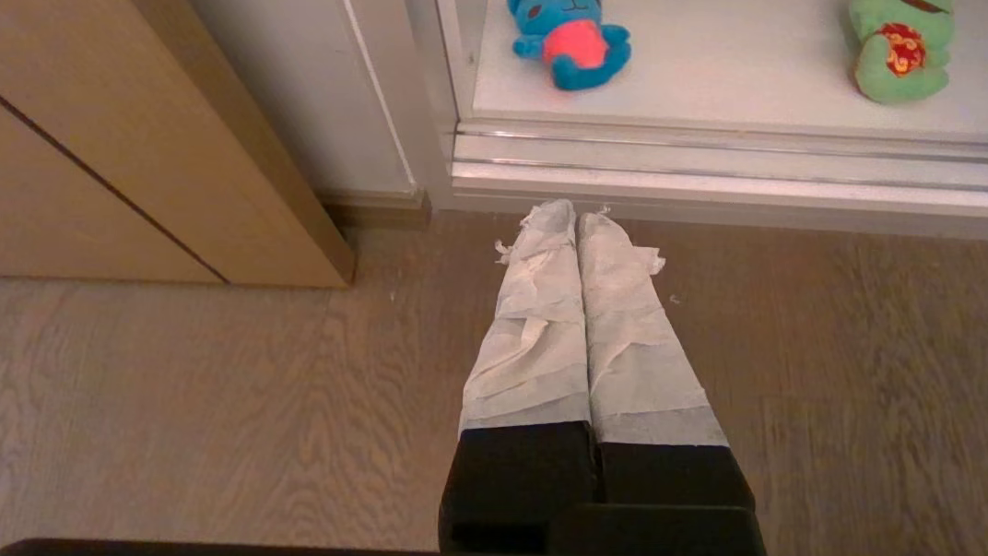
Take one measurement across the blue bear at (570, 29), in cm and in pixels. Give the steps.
True size: about 11.1 cm
Opposite edges: (525, 57), (601, 11)
Apparent size = sqrt((601 - 525)^2 + (57 - 11)^2) = 89 px
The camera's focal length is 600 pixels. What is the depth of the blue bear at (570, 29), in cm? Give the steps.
Depth = focal length * true size / apparent size = 600 * 11.1 / 89 = 74.8 cm
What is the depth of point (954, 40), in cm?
78.6
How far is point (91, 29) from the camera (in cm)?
35.7
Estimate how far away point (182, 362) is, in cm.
71.2
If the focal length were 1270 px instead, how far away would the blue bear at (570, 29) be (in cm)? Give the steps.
Depth = focal length * true size / apparent size = 1270 * 11.1 / 89 = 158.4 cm
